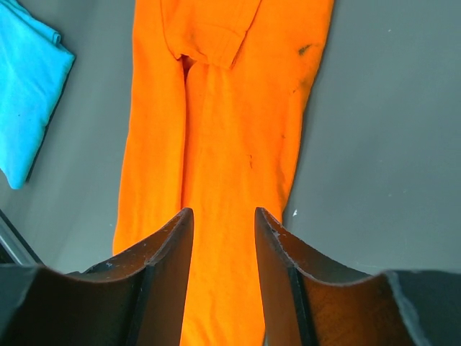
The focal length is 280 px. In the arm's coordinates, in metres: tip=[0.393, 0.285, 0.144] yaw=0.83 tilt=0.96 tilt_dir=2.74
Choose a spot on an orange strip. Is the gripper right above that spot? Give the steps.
Orange strip: pixel (223, 123)
Going straight down, the gripper lands at: (280, 199)
Gap right in the picture ≈ -0.055 m
Gap up in the picture ≈ 0.072 m
Picture right, in the arm's axes = (cos(yaw), sin(yaw)) = (cos(0.83), sin(0.83)) = (0.675, 0.738)
Picture up, in the arm's axes = (-sin(yaw), cos(yaw)) = (-0.738, 0.675)
Move = gap right · picture right + gap up · picture up = -0.055 · (0.675, 0.738) + 0.072 · (-0.738, 0.675) = (-0.090, 0.008) m
Target = tip + move = (0.393, 0.285) + (-0.090, 0.008) = (0.303, 0.293) m
Length of the move = √((-0.090)² + 0.008²) = 0.090 m
Lined up (within 0.02 m)? 0.090 ≥ 0.02, so no
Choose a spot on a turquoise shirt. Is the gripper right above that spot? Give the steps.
Turquoise shirt: pixel (29, 79)
Going straight down, the gripper lands at: (280, 199)
Gap right in the picture ≈ -0.353 m
Gap up in the picture ≈ 0.155 m
Picture right, in the arm's axes = (cos(yaw), sin(yaw)) = (cos(0.83), sin(0.83)) = (0.675, 0.738)
Picture up, in the arm's axes = (-sin(yaw), cos(yaw)) = (-0.738, 0.675)
Move = gap right · picture right + gap up · picture up = -0.353 · (0.675, 0.738) + 0.155 · (-0.738, 0.675) = (-0.353, -0.156) m
Target = tip + move = (0.393, 0.285) + (-0.353, -0.156) = (0.040, 0.129) m
Length of the move = √((-0.353)² + (-0.156)²) = 0.386 m
Lined up (within 0.02 m)? 0.386 ≥ 0.02, so no
